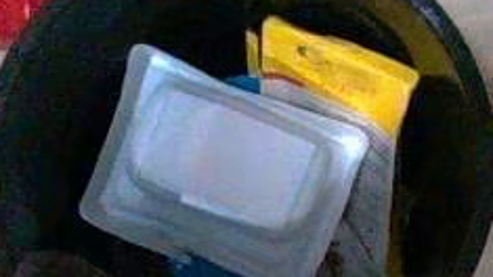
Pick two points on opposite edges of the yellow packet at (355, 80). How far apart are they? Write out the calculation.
Actual span: about 10.5 cm
Edge pixels: (260, 35), (408, 105)
Span in pixels = sqrt((408 - 260)^2 + (105 - 35)^2) = 164 px
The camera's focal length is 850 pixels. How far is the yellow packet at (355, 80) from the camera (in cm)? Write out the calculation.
Distance from the camera = focal length * actual span / span in pixels = 850 * 10.5 / 164 = 54.4 cm
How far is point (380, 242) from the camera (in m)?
0.57
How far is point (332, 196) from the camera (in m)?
0.54
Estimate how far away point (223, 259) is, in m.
0.53
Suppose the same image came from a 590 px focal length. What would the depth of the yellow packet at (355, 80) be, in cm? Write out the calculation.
Distance from the camera = focal length * actual span / span in pixels = 590 * 10.5 / 164 = 37.8 cm
